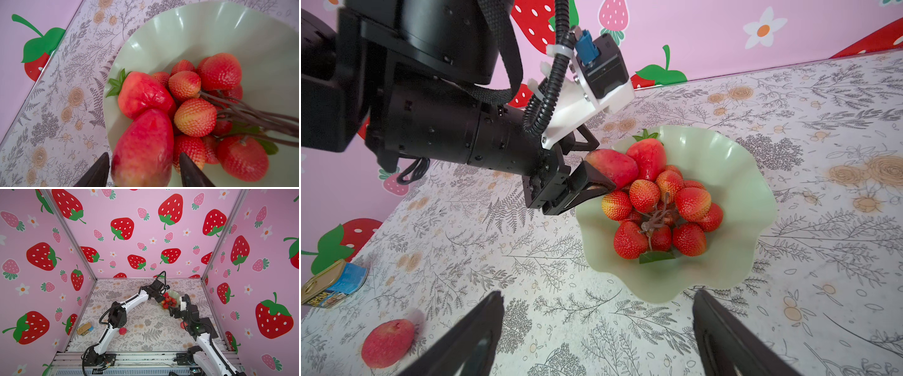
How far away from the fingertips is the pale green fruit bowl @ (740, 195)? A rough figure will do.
23 cm away.

